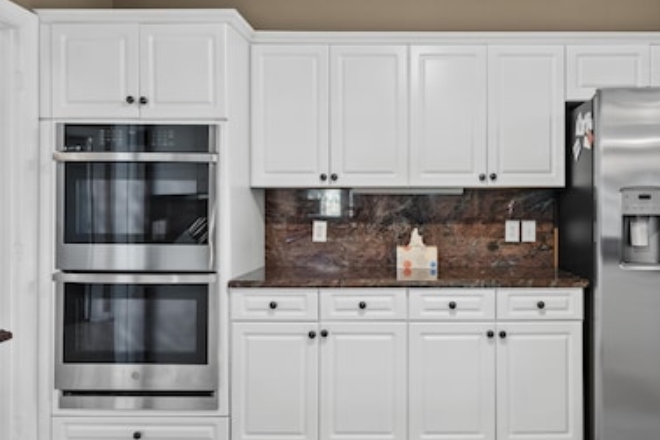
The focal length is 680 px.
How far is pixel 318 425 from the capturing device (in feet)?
11.7

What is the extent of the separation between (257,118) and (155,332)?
4.06ft

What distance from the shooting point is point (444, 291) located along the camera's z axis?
3.46 m

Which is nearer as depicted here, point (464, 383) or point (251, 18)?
point (464, 383)

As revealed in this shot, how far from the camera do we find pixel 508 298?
3415mm

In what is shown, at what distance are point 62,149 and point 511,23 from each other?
261 cm

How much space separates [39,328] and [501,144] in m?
2.56

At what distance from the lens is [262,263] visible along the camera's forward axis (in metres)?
4.21

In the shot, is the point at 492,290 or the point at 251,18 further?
the point at 251,18

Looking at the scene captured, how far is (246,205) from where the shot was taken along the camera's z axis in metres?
3.83

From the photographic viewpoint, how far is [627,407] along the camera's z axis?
3.16 metres

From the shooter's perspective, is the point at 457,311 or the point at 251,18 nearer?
the point at 457,311

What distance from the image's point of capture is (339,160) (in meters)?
3.79

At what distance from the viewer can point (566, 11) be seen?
4.01m

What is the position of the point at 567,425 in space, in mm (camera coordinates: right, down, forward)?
(1207, 1045, 3387)

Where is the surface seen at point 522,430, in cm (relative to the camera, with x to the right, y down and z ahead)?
(98, 107, 342)

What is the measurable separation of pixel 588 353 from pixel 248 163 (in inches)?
81.0

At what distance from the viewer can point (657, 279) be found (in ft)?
10.1

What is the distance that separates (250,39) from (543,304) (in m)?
2.12

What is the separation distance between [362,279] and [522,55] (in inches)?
59.4

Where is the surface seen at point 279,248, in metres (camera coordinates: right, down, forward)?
(-0.29, 0.17, 4.22)
